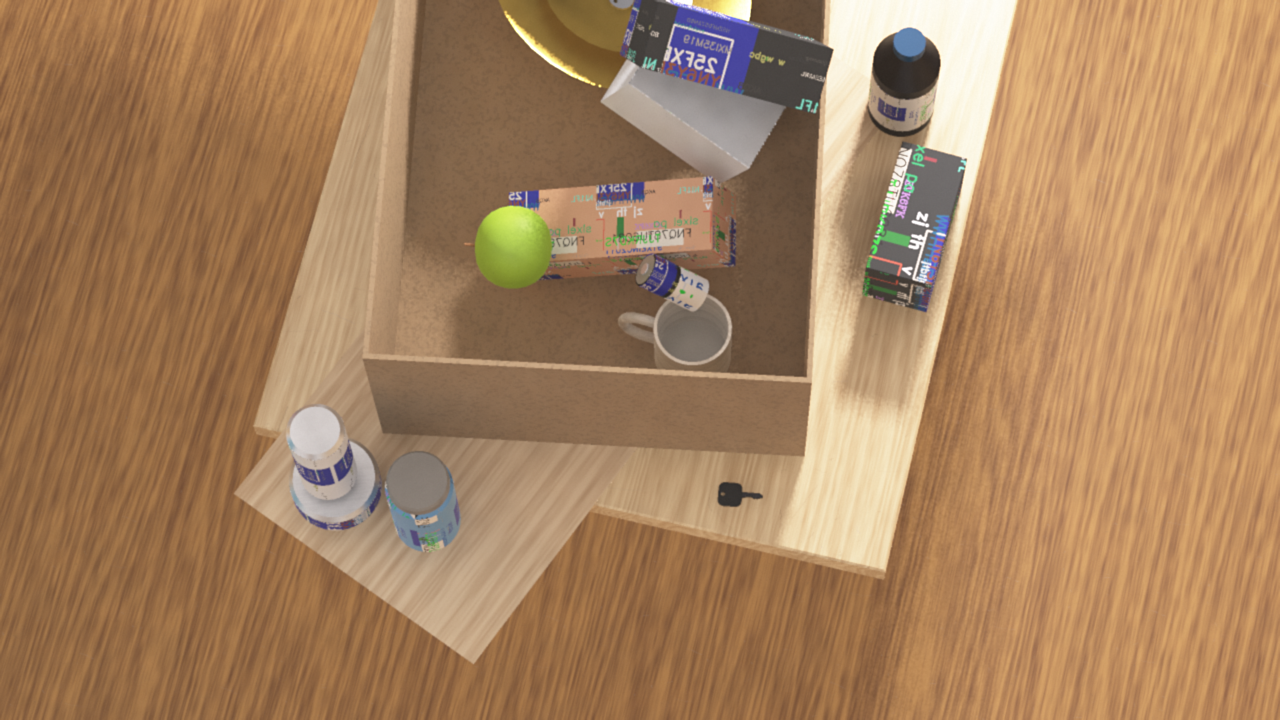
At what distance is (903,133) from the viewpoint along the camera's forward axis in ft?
11.380

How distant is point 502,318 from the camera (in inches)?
134.63

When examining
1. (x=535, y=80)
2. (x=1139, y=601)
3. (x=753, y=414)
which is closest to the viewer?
(x=753, y=414)

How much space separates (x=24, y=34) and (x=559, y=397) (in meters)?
1.456

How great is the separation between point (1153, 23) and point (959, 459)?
0.620 meters

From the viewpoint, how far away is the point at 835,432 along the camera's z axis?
3381 mm

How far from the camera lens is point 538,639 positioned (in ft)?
13.758

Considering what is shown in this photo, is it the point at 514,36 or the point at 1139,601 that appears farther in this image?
the point at 1139,601

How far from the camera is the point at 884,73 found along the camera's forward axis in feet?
11.064

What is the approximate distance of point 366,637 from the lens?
13.771ft

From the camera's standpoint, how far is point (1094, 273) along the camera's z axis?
14.207 feet

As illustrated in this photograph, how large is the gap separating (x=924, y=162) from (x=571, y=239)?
13.53 inches

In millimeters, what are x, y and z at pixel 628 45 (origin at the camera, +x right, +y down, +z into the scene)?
(-10, -287, 3257)

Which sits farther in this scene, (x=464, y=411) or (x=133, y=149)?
(x=133, y=149)

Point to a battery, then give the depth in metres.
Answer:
[672, 282], 3.296 metres

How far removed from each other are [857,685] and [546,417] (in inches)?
38.64

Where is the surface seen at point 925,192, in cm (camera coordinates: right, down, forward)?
(27.0, -15.8, 337.6)

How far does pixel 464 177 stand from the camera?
3467mm
